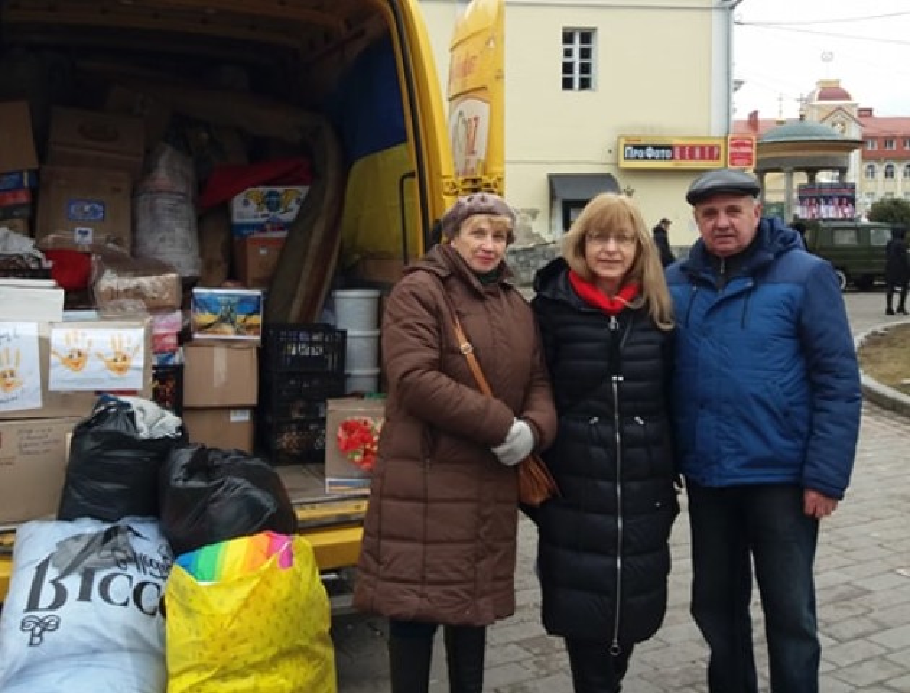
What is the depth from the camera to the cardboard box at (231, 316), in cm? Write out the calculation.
Edges: (190, 312), (263, 312)
True size across the line of sight ≈ 33.1 cm
Size in the image = 263 - 190 = 73 px
Focal length ≈ 1010 px
Distance = focal length × true size / size in the image = 1010 × 33.1 / 73 = 458.0 cm
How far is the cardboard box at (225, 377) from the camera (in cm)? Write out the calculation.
Edges: (183, 373), (258, 373)
True size across the line of sight ≈ 33.0 cm
Size in the image = 258 - 183 = 75 px
Distance = focal length × true size / size in the image = 1010 × 33.0 / 75 = 444.4 cm
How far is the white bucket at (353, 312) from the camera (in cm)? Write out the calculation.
Edges: (333, 309), (379, 309)
True size across the line of sight ≈ 22.4 cm
Size in the image = 379 - 333 = 46 px
Distance = focal length × true size / size in the image = 1010 × 22.4 / 46 = 491.8 cm
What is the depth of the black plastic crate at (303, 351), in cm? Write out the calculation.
Edges: (261, 348), (346, 348)
True size across the line of sight ≈ 39.2 cm
Size in the image = 346 - 261 = 85 px
Distance = focal length × true size / size in the image = 1010 × 39.2 / 85 = 465.8 cm
